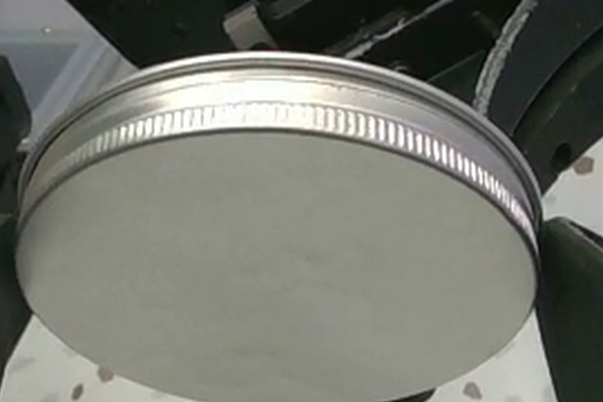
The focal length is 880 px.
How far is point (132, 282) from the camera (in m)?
0.134
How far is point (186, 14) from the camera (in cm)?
31.2
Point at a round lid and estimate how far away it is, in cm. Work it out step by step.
Pixel: (260, 228)
Endpoints: (21, 219), (534, 242)
Span in pixels = √((534 − 21)² + (242 − 219)²) = 514 px
Physical span ≈ 7.4 cm
Depth = focal length × physical span ÷ span in pixels = 880 × 7.4 ÷ 514 = 12.7 cm
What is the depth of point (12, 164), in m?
0.538
